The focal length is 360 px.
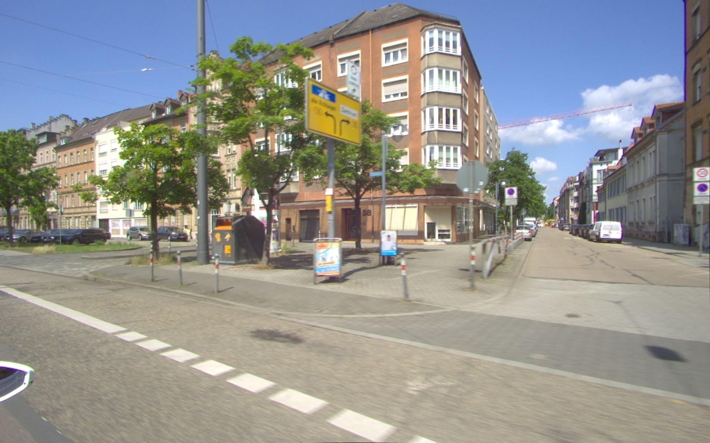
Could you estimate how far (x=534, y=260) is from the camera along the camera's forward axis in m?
15.9

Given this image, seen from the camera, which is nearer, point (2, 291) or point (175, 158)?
point (2, 291)

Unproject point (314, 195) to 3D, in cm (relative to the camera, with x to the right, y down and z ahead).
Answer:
(-356, -276, 3184)

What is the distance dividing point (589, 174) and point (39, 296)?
264ft

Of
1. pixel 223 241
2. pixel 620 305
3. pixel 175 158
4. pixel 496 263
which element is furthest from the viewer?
pixel 175 158

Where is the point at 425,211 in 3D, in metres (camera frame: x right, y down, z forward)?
(5.29, -1.25, 27.59)

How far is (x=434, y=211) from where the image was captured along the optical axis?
1095 inches

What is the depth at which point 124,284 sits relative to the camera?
10.5 meters

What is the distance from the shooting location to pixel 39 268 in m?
14.9

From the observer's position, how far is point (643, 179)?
1274 inches

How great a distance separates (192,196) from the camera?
16223 millimetres

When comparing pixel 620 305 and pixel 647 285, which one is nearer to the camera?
pixel 620 305

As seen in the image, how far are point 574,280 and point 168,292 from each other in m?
10.7

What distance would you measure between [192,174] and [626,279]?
1678cm

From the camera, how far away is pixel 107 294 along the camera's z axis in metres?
9.03

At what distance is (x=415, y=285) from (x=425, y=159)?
1944 cm

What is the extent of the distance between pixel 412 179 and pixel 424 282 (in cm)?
892

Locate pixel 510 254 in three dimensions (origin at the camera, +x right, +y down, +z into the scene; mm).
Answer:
(7749, 1289, 18143)

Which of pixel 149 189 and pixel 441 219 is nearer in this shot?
pixel 149 189

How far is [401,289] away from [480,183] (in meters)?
3.73

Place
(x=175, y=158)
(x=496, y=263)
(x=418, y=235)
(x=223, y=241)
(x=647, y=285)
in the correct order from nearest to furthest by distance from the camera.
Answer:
(x=647, y=285) → (x=223, y=241) → (x=496, y=263) → (x=175, y=158) → (x=418, y=235)

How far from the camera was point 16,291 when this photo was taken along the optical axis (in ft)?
30.6

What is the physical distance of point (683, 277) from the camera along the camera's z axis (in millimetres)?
10225
